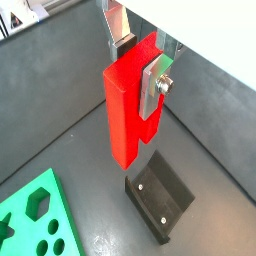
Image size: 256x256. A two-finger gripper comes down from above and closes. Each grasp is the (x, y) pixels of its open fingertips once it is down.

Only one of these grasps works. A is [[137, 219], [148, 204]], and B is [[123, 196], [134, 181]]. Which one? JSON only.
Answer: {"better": "A", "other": "off_balance"}

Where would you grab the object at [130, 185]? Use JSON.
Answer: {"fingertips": [[138, 218], [148, 206]]}

